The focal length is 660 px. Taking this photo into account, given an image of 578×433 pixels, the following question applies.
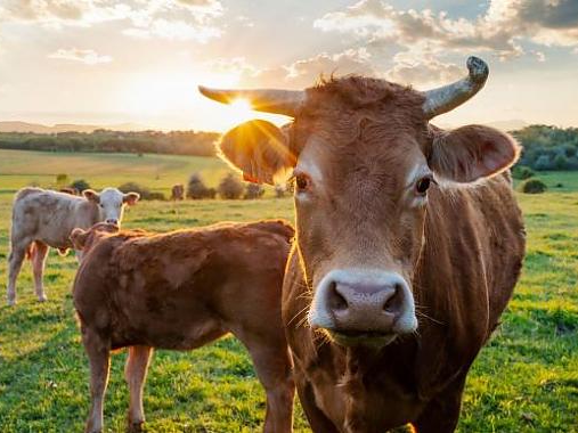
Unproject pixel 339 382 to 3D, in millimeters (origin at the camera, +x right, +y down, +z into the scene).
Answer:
(265, 883, 3523)

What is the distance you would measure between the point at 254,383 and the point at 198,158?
209 ft

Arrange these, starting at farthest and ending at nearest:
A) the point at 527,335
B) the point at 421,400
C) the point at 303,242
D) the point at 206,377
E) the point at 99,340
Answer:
the point at 527,335 → the point at 206,377 → the point at 99,340 → the point at 421,400 → the point at 303,242

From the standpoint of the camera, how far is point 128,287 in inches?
222

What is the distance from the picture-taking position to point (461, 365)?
3.72 meters

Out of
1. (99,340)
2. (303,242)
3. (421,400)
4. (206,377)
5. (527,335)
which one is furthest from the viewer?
(527,335)

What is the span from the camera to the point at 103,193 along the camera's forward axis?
12.4 m

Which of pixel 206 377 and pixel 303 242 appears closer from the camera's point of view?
pixel 303 242

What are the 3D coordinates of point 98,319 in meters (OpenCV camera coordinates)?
(-1.72, 0.93, 5.82)

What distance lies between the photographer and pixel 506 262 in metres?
5.16

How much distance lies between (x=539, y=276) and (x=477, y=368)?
246 inches

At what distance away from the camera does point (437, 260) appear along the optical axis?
3560 mm

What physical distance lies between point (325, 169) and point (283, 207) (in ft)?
89.6

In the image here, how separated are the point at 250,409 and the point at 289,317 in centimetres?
283

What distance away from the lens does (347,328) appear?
8.17 feet

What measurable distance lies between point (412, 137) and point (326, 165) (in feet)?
1.43

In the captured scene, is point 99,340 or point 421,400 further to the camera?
point 99,340

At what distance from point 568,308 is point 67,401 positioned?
7.31 metres

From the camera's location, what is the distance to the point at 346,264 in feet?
8.46

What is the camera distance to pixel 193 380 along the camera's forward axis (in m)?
7.23

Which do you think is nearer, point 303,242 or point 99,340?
point 303,242

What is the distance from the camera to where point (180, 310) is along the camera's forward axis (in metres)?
5.41

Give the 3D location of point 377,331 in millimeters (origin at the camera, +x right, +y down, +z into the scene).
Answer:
(332, 430, 2496)
